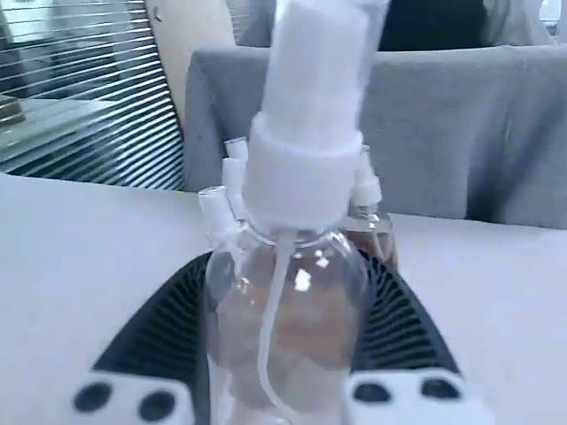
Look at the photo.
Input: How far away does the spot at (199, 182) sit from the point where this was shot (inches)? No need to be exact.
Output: 22 inches.
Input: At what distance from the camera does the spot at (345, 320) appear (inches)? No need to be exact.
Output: 4 inches.
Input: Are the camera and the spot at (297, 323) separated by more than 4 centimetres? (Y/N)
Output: Y.
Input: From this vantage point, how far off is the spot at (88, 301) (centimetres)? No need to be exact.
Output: 42 centimetres.
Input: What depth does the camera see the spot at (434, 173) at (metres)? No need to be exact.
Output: 0.43 metres.
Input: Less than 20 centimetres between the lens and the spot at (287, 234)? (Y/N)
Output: Y.
